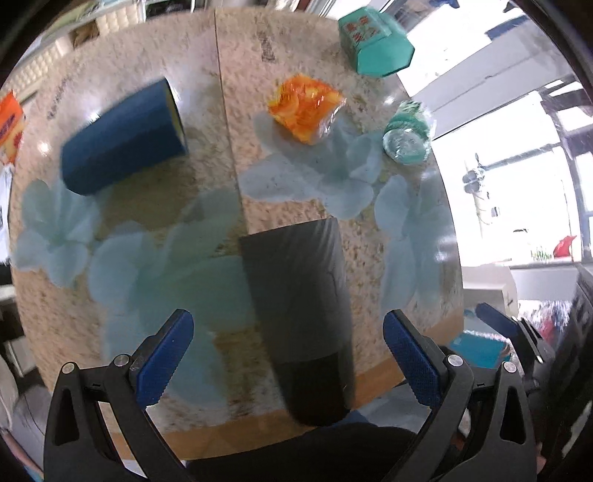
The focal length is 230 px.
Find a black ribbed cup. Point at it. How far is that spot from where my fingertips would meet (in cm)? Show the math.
Where the fingertips would meet: pixel (291, 306), depth ≈ 13.1 cm
Black ribbed cup: pixel (300, 293), depth ≈ 14.2 cm
Ahead = object depth - fingertip depth = 14.2 - 13.1 = 1.1 cm
Right of the fingertips ≈ 0.6 cm
Down from the fingertips ≈ -0.5 cm
Straight-line distance = √(ahead² + right² + down²) = √(1.1² + 0.6² + (-0.5)²) = 1.3 cm
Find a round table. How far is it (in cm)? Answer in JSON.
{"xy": [259, 93], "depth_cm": 22.1}
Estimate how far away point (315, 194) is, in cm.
23.2
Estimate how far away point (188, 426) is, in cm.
17.2
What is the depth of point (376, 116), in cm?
27.3
